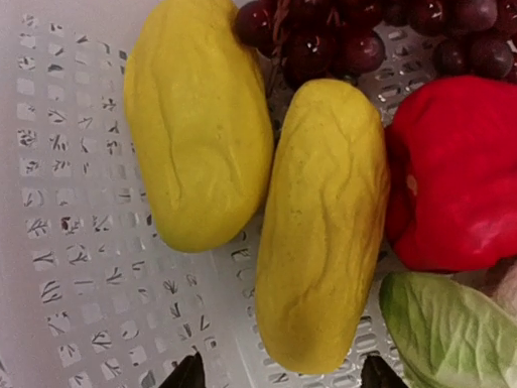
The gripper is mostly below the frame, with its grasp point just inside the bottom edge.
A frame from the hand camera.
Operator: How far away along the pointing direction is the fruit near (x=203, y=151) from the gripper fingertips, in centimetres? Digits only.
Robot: 5.2
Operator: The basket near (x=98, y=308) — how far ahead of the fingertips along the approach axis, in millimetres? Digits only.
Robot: 15
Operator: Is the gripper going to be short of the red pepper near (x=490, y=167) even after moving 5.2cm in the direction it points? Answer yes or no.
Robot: no
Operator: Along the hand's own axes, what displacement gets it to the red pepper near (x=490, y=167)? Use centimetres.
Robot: right 6.2 / up 5.7 / forward 2.3
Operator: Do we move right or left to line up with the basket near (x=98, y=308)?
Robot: left
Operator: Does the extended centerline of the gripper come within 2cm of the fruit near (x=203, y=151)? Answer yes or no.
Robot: no
